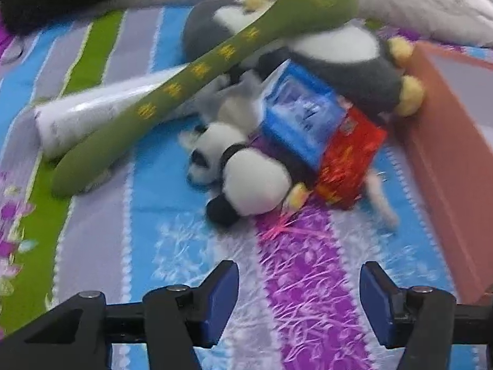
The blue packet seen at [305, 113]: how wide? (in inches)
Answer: roughly 3.3 inches
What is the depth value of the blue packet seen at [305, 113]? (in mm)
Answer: roughly 415 millimetres
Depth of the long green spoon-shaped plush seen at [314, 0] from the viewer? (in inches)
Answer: roughly 18.0 inches
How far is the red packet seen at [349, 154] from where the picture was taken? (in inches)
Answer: roughly 16.4 inches
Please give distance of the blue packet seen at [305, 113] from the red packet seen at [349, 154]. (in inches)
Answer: roughly 2.5 inches
